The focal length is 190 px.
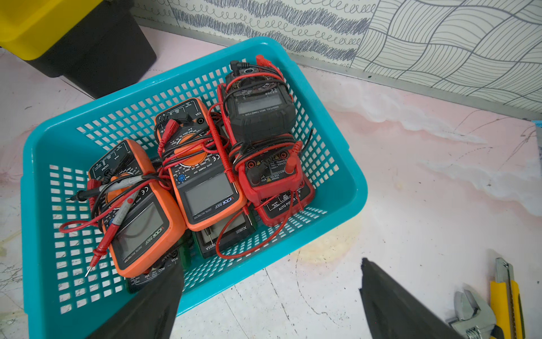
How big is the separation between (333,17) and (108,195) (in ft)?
1.42

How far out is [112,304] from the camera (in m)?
0.22

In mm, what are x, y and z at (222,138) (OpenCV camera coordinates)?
(-63, -35, 263)

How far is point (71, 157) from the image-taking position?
10.32 inches

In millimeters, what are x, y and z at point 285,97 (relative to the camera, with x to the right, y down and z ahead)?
(18, -65, 194)

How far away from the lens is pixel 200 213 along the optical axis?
0.765 feet

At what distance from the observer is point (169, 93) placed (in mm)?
275

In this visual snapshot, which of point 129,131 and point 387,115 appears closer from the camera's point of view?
point 129,131

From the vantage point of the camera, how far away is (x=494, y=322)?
0.24 meters

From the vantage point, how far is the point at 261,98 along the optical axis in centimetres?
20.2

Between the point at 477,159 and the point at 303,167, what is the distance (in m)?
0.30

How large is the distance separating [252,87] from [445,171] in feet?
1.13

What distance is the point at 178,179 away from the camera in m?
0.25

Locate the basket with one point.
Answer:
(30, 205)

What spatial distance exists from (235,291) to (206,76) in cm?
29.6

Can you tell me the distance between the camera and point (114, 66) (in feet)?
1.10

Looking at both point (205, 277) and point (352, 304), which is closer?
point (205, 277)

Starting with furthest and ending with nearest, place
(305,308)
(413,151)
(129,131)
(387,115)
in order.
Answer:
(387,115), (413,151), (129,131), (305,308)
